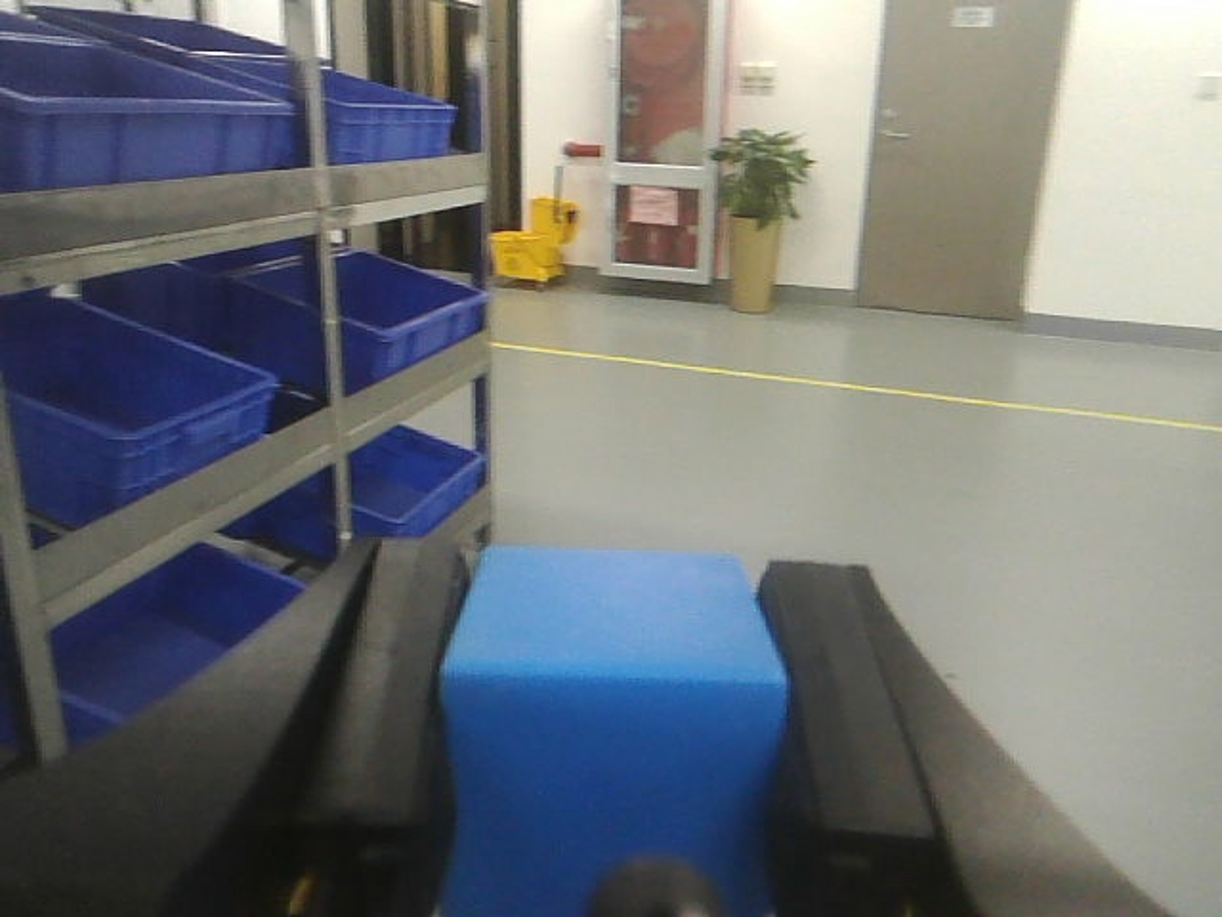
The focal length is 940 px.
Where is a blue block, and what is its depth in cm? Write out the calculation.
Position in the image: (613, 679)
Endpoints: (447, 731), (781, 731)
Size in the image = 781 - 447 = 334 px
True size ≈ 3.1 cm
Depth = focal length × true size / size in the image = 940 × 3.1 / 334 = 8.7 cm
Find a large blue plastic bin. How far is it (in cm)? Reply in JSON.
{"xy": [121, 405], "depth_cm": 157.1}
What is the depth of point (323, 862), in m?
0.07
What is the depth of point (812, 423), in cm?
337.1
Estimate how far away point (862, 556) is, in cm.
240.6
